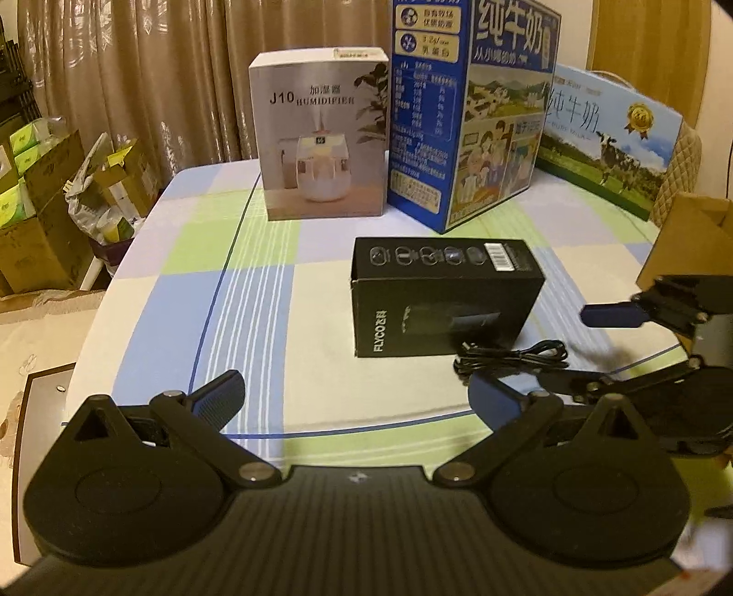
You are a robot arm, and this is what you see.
Question: Compute the depth of the surface at (124, 433) in camera coordinates. I need it in metres.
Answer: 0.062 meters.

Question: 0.2 meters: is the surface at (542, 241) farther than that from the camera?
Answer: Yes.

Question: Distance, the surface at (514, 93) to the surface at (542, 241) in metres?
Answer: 0.175 meters.

Question: I want to know how far the surface at (475, 196) is from the camera. I need it in metres.
Answer: 0.365 meters.

Question: I'm trying to figure out how much farther back the surface at (546, 136) is than the surface at (432, 140). Any idea in metres?
Answer: 0.169 meters.

Question: Roughly how far is the surface at (546, 136) from the surface at (475, 196) in the actual scene in metres?
Answer: 0.271 meters.

